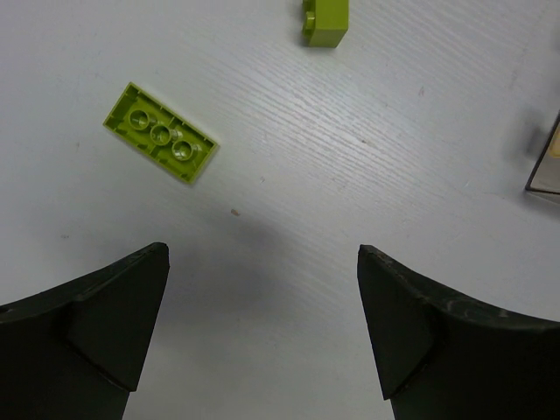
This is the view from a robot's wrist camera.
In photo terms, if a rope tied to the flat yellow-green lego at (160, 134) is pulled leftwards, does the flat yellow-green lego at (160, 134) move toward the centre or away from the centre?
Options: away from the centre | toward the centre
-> away from the centre
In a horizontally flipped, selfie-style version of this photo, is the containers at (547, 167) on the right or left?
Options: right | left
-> left
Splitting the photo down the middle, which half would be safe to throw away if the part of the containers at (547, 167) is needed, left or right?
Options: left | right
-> left
